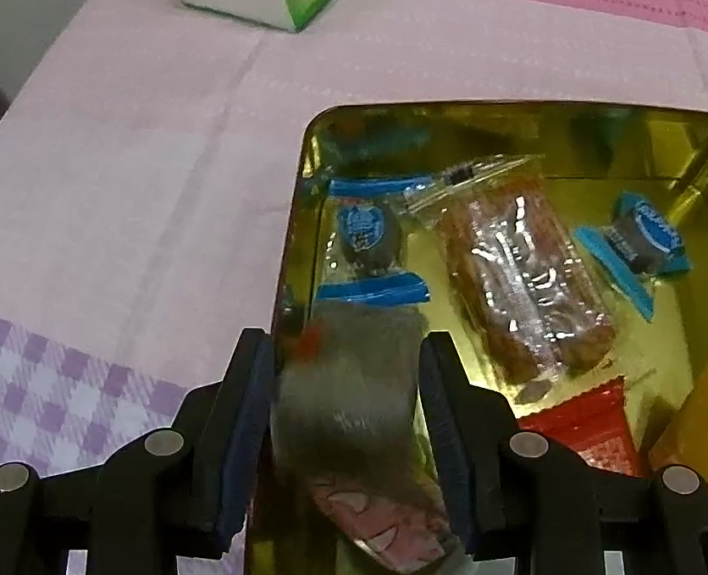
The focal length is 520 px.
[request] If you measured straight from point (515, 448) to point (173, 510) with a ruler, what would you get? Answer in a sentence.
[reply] The vector from point (515, 448) to point (173, 510) has a length of 0.054 m.
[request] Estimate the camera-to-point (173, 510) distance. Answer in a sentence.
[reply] Along the camera's viewing axis, point (173, 510) is 0.069 m out.
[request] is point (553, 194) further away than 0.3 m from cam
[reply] nope
